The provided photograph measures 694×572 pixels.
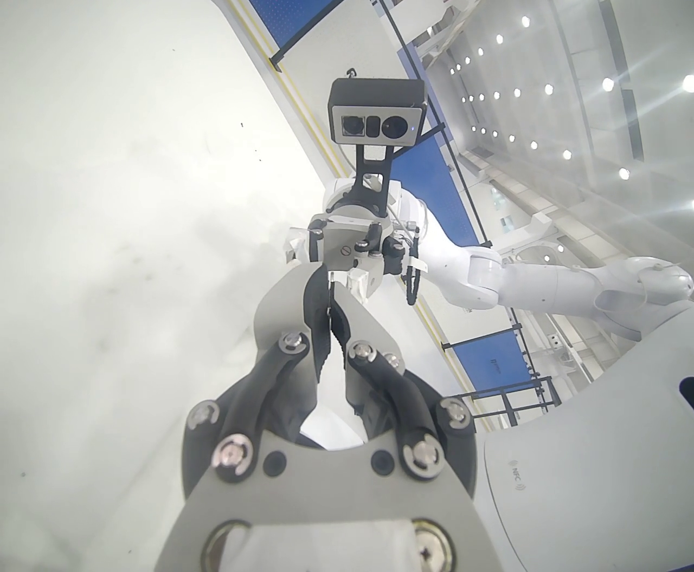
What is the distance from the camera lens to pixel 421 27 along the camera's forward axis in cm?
434.7

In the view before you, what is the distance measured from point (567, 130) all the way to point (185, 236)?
661.3 centimetres

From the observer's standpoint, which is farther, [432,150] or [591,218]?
[591,218]

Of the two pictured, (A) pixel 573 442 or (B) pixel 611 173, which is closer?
(A) pixel 573 442

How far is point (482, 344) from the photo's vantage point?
3605 mm

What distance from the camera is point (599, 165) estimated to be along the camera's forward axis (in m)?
4.153

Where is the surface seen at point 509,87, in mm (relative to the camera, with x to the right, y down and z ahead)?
(3552, -4080, 5010)

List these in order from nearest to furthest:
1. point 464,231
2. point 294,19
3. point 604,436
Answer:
1. point 604,436
2. point 294,19
3. point 464,231

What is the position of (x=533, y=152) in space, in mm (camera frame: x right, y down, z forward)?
(4220, -2860, 5317)

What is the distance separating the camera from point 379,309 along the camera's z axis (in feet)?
8.506

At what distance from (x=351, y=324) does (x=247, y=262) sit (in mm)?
258

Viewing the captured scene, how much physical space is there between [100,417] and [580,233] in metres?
6.750

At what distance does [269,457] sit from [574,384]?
631.3 centimetres

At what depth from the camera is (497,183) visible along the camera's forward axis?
5.766m

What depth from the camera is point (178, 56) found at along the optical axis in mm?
346

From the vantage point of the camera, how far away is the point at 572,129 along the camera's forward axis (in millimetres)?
4280

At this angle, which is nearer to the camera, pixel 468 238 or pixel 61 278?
pixel 61 278

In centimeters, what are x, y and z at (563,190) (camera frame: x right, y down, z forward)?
(462.2, -194.0, 501.9)

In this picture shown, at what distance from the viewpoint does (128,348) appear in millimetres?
187

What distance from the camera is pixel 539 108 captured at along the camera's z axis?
4.669 metres

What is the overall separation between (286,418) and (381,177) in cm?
24.8

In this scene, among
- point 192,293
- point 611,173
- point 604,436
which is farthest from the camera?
point 611,173

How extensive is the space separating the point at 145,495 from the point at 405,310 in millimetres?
3213
